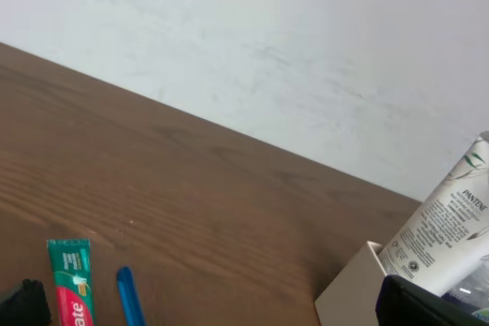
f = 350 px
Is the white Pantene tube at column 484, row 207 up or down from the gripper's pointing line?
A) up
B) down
B) down

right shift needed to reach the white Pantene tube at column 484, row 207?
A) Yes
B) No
A) Yes

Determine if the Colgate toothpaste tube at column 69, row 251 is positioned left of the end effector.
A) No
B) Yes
B) Yes

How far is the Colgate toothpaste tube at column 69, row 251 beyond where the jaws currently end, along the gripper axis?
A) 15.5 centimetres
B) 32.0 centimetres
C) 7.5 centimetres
A) 15.5 centimetres

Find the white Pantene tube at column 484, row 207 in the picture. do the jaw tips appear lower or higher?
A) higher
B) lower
B) lower

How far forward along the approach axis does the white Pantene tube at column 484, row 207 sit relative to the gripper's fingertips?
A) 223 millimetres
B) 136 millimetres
B) 136 millimetres

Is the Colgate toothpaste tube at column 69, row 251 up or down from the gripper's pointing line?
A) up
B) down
B) down

